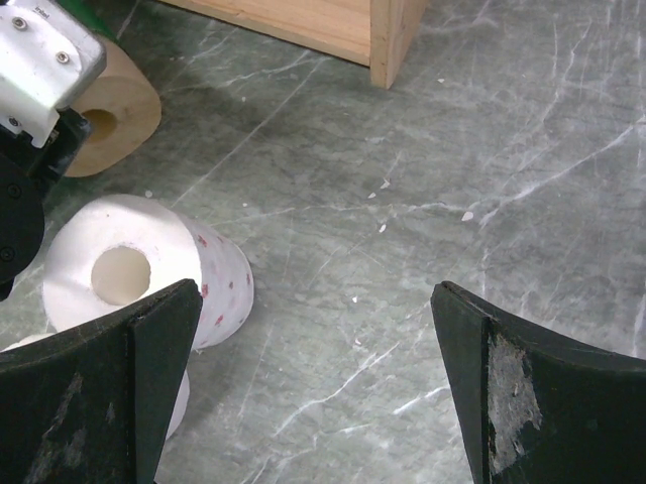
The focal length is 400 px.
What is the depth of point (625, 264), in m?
0.329
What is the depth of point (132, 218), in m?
0.255
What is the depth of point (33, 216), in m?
0.174
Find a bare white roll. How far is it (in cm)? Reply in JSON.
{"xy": [124, 247], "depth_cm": 25.4}
